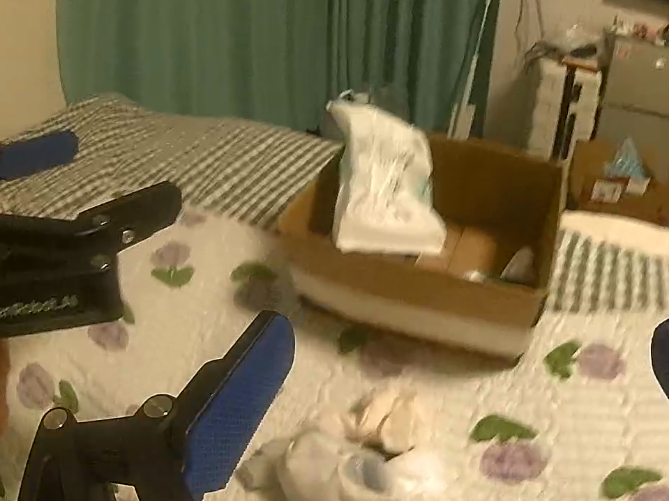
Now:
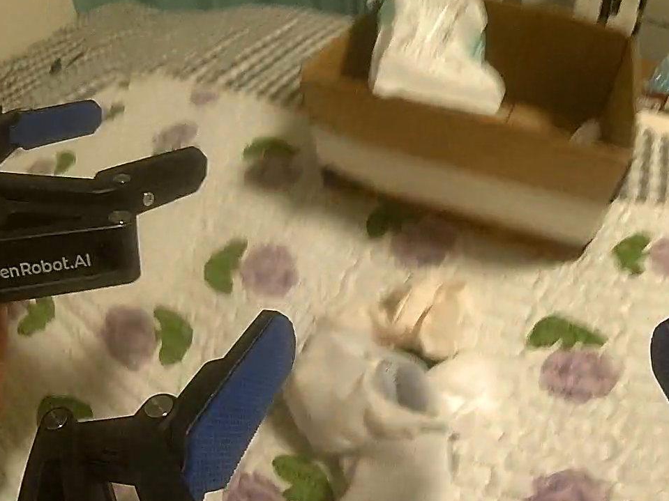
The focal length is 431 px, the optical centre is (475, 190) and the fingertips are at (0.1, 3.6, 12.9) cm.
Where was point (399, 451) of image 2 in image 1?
out of view
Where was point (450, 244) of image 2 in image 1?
[407, 358]
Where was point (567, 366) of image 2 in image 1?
[503, 456]
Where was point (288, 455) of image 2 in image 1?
out of view
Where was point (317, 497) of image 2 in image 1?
out of view
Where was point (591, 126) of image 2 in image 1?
[525, 253]
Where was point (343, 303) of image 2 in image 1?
[321, 409]
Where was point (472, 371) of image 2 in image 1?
[424, 461]
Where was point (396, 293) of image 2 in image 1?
[362, 401]
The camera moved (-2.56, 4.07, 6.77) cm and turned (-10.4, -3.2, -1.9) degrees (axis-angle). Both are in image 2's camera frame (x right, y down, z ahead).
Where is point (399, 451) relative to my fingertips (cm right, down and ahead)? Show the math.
Match in image 1: out of view, so can't triangulate
Depth ≈ 15.9 cm
Right of the camera ≈ -3.3 cm
Down from the camera ≈ 11.2 cm
Offset = (right, down, depth) - fingertips = (-3.3, 11.2, 15.9) - (0.1, 3.6, 12.9) = (-3.4, 7.6, 3.0) cm
Would the fingertips close on that exact spot? no
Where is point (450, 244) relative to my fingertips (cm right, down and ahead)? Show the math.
Match in image 1: (407, 358)
Lens distortion: too large to triangulate
Depth ≈ 31.9 cm
Right of the camera = (x - centre x) × depth / focal length = (450 - 475) × 31.9 / 431 = -1.9 cm
Down from the camera = (y - centre y) × depth / focal length = (244 - 190) × 31.9 / 431 = 4.0 cm
Offset = (right, down, depth) - fingertips = (-1.9, 4.0, 31.9) - (0.1, 3.6, 12.9) = (-2.0, 0.4, 19.0) cm
Would the fingertips close on that exact spot? no
